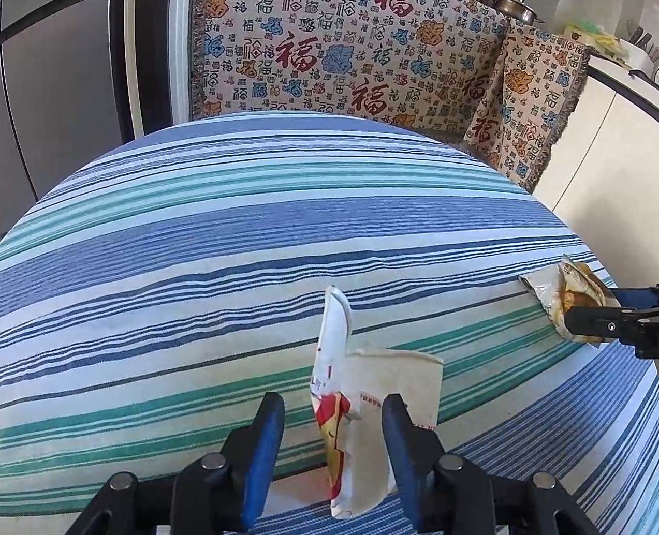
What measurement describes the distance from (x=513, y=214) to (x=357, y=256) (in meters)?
0.197

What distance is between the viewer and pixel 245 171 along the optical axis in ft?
0.854

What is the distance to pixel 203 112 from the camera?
80.9cm

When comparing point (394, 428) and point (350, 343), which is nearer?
point (394, 428)

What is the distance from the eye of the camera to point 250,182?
0.815 ft

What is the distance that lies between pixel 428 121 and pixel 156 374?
1.115 meters

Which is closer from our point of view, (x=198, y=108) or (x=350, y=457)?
(x=350, y=457)

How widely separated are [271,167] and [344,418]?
223 mm

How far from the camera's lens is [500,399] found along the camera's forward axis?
145 millimetres

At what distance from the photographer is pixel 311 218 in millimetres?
224

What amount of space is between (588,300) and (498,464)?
0.133 m

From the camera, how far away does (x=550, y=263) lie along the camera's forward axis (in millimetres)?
250

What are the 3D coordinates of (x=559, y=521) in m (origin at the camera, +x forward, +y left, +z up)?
(0.041, -0.056, -0.058)

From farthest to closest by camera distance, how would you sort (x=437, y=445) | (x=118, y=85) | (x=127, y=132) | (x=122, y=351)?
(x=127, y=132)
(x=118, y=85)
(x=122, y=351)
(x=437, y=445)

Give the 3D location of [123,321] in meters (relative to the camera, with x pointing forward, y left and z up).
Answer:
(0.144, 0.112, -0.025)

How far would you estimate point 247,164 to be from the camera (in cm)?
26.8

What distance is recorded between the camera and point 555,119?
27.14 inches

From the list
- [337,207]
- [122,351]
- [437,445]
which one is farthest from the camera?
[337,207]

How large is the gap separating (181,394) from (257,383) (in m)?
0.037

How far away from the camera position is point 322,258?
0.198m

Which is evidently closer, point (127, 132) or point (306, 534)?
point (306, 534)

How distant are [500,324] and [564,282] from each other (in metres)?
0.067

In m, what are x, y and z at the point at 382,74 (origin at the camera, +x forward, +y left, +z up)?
(0.838, -0.156, 0.604)
